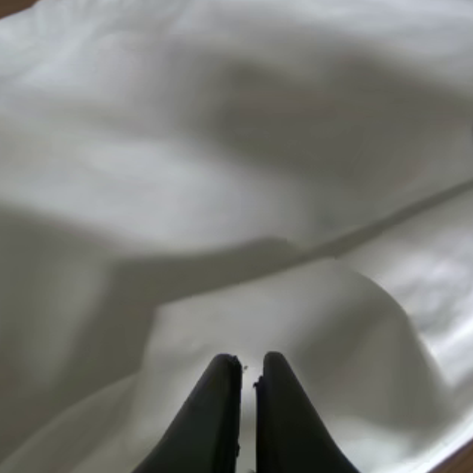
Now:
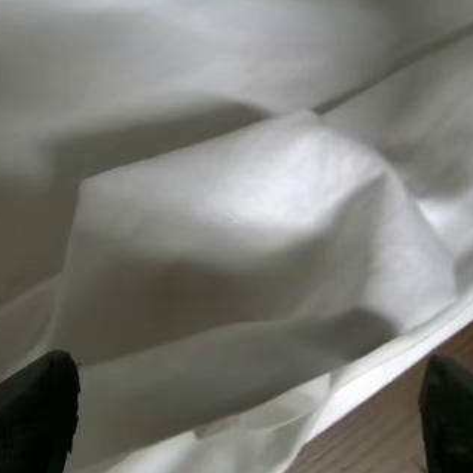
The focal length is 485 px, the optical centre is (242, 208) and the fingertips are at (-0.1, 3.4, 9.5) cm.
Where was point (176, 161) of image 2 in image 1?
[237, 293]
